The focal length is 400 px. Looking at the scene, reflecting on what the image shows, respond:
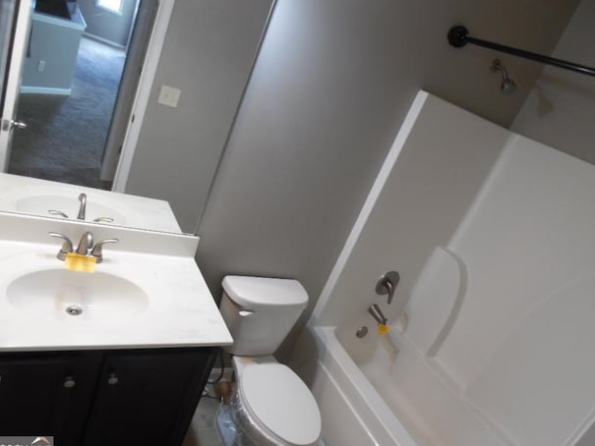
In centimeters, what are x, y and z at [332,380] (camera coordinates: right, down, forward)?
(17, 76, 194)

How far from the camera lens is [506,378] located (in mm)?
1970

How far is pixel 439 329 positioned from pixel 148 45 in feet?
6.44

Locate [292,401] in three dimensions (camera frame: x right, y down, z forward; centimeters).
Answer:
(-2, 72, 162)

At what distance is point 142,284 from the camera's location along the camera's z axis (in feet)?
4.51

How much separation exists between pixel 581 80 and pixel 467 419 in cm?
177

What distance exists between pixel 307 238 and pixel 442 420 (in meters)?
1.21

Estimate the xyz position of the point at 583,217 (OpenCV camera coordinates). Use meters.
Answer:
(1.31, -0.02, 1.84)

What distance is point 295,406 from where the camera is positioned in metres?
1.60

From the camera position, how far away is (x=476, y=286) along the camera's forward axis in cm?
219

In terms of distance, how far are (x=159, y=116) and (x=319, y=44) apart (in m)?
0.65

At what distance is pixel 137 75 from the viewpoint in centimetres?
137

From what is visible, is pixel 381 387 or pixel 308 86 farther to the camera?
pixel 381 387

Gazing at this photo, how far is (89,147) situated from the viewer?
137 cm

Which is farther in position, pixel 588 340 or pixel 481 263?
pixel 481 263

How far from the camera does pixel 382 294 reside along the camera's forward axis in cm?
222

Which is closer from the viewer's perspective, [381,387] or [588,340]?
[588,340]

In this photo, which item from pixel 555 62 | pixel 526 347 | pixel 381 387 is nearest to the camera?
pixel 555 62

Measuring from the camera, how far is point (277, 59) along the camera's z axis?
1.48 meters

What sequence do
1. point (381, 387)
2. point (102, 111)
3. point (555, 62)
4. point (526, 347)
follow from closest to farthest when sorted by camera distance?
1. point (102, 111)
2. point (555, 62)
3. point (526, 347)
4. point (381, 387)

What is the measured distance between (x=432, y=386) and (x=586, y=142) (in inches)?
57.2

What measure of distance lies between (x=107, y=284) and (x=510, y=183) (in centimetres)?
195

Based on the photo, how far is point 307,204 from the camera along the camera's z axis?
181 cm
